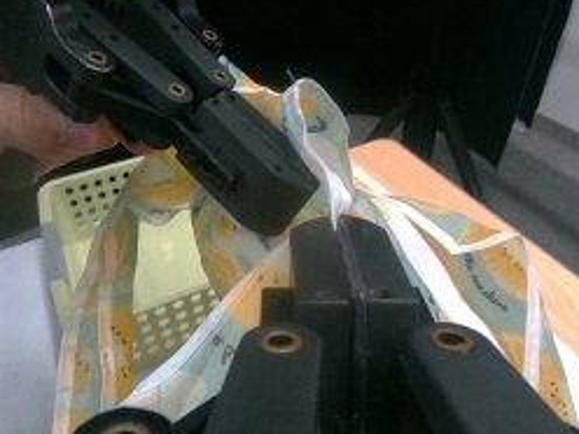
Q1. how much further back is pixel (12,411) compared to pixel (178,143)
(Unit: inches) No need to be exact.
A1. roughly 10 inches

Q2. Where along the depth axis is pixel (75,120), counting from the camera (inches)? No need to be exact.
A2. roughly 6 inches

Q3. Checking: how far is pixel (33,54) from my camera right now (inches)? No need to be exact.
A3. roughly 5 inches

Q4. Looking at this photo, is pixel (323,61) or pixel (342,236) farther from where the picture was taken?
A4. pixel (323,61)

Q5. Kindly provide the distance between pixel (323,61) and pixel (178,143). (Unit: inches) No need to be exact.
A5. roughly 61 inches

Q6. Tell me the distance from the viewpoint to pixel (281,313). (Unit: inches) No need to be exact.
A6. roughly 4 inches

